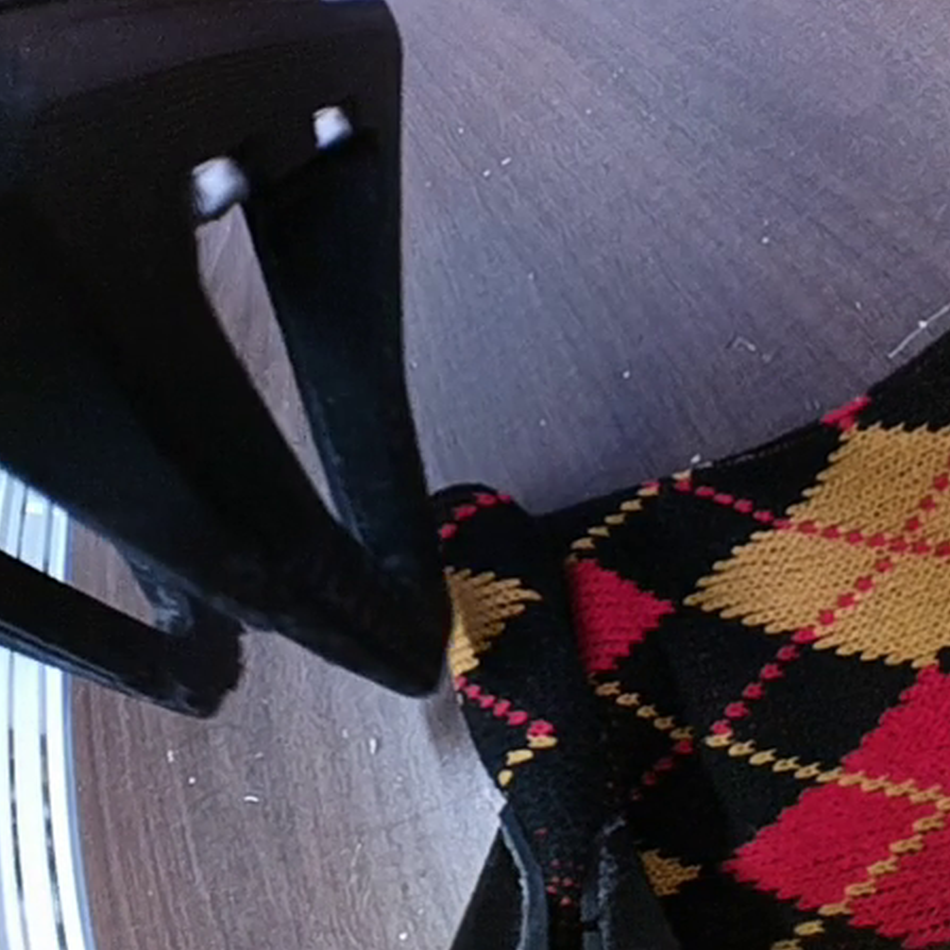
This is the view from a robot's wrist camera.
To face the sock at pixel <885, 568> head-on, the arm should shift in its camera frame up.
The axial distance from the jaws to the sock at pixel <885, 568> is 11 millimeters.
Aligning the TCP with the sock at pixel <885, 568> requires a shift to the right.
